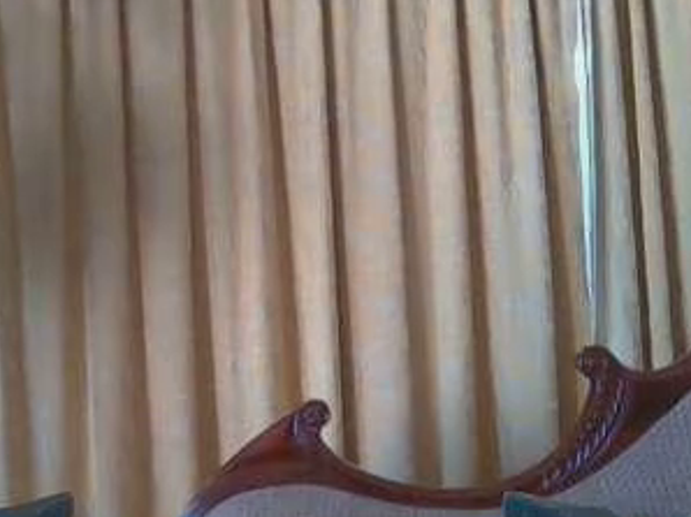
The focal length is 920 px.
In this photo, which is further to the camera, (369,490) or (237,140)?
(237,140)

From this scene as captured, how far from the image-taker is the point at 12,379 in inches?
91.14

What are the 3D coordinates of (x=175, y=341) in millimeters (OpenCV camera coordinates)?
(-448, 219, 2353)

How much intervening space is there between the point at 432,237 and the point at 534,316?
0.319 m

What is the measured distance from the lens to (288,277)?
7.760ft

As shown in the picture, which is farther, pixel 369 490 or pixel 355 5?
pixel 355 5

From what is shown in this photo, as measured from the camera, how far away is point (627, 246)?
2.365 m

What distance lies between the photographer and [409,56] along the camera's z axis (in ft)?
7.850

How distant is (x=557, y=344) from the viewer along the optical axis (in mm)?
2337

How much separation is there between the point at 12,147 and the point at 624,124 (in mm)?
1575

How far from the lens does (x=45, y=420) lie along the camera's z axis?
2327 millimetres

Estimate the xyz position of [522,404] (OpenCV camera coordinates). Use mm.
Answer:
(438, 368, 2330)

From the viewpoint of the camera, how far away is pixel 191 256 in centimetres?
236.5

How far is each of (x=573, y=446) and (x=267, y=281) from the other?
89.7cm

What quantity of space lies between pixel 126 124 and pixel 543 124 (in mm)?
1067

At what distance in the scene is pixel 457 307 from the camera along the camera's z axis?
7.713 ft

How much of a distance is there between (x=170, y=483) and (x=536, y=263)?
1.092 meters

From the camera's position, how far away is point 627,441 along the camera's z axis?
1815 mm

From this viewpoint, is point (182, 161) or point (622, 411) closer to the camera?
point (622, 411)

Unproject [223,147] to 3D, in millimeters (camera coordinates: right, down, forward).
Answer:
(-320, -289, 2373)

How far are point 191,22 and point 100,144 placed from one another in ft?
1.310
